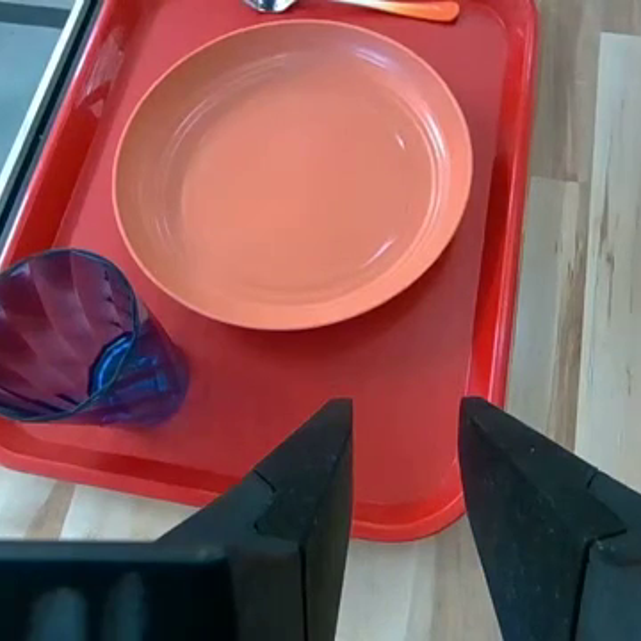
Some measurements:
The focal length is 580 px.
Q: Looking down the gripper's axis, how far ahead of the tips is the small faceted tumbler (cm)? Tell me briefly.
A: Approximately 24 cm.
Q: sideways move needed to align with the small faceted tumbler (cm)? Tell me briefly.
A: For the small faceted tumbler: 20 cm left.
